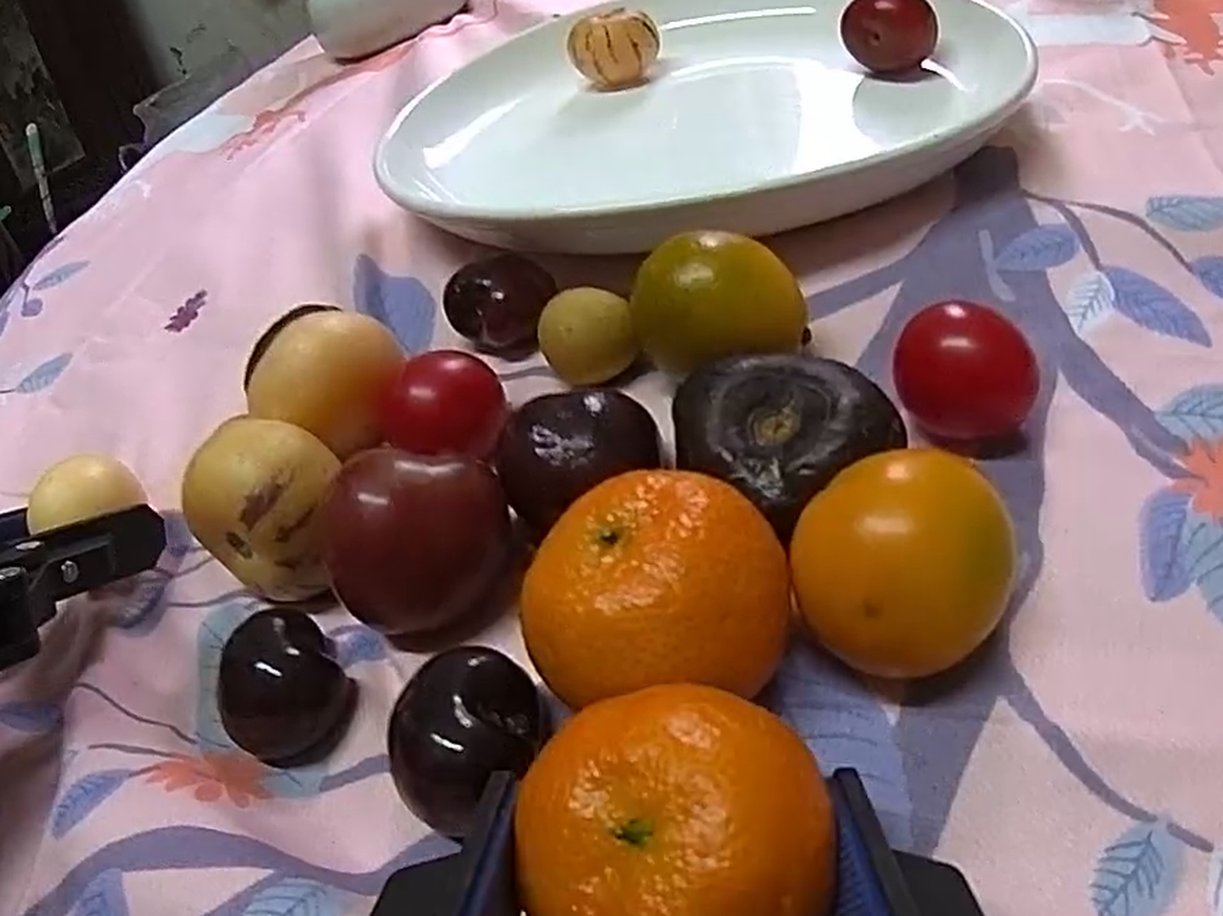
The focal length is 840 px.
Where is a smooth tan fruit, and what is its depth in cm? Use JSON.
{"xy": [257, 483], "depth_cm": 16.2}
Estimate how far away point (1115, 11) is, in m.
0.32
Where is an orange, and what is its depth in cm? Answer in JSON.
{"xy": [672, 813], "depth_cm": 9.7}
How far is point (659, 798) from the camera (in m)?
0.10
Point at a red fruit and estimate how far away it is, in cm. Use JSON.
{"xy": [965, 372], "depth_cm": 16.1}
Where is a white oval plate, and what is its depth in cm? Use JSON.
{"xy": [755, 128], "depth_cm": 28.2}
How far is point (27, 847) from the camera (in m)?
0.14
